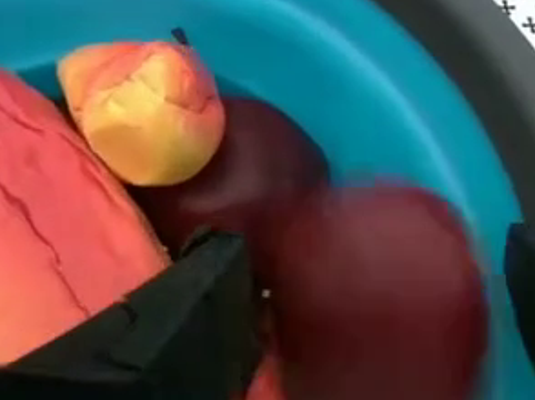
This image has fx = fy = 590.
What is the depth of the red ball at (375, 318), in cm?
10.7
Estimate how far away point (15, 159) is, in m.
0.117
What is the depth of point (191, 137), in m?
0.121
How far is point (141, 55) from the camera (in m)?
0.121
